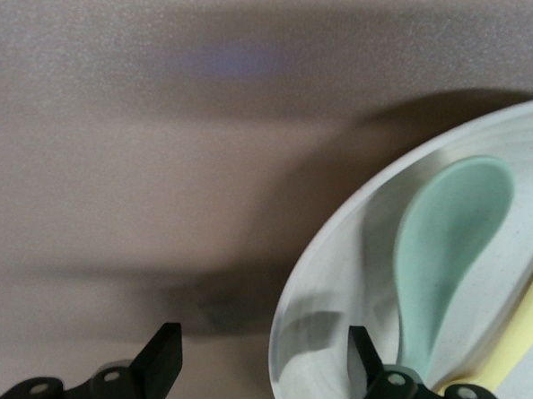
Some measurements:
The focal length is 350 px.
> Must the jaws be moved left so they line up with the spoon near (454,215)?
no
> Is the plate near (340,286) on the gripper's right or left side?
I'd say right.
